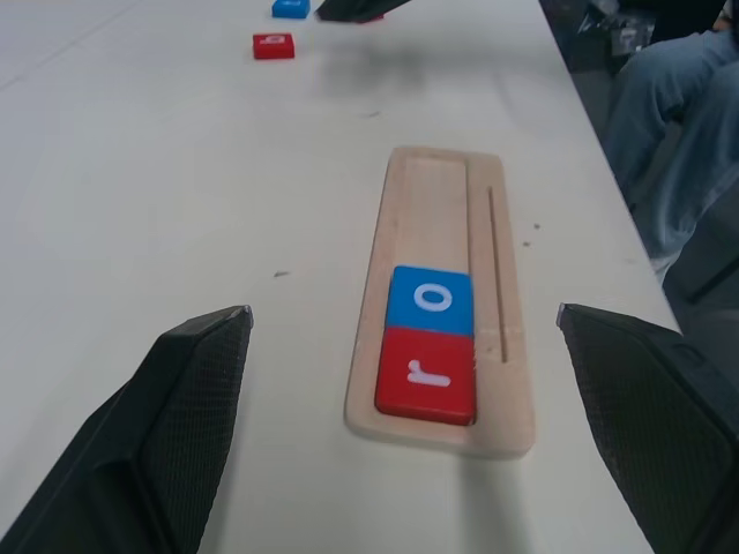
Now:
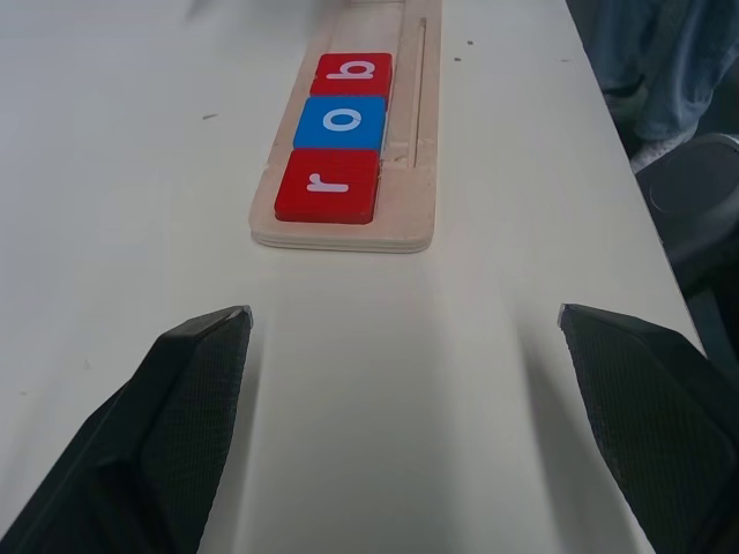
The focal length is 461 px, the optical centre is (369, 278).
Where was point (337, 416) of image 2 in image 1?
out of view
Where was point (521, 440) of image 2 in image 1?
out of view
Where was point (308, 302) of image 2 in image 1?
[389, 486]
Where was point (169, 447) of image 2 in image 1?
on the gripper
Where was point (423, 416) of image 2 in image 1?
out of view
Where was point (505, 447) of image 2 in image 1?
out of view
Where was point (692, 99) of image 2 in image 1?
[677, 229]
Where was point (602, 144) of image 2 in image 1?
hidden
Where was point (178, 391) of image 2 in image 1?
on the gripper
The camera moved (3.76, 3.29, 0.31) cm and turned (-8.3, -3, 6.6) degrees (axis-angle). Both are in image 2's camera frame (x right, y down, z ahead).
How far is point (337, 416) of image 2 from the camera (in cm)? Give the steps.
Match in image 1: out of view, so can't triangulate
Depth ≈ 11.9 cm
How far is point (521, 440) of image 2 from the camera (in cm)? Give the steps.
Match in image 1: out of view, so can't triangulate
Depth ≈ 11.3 cm
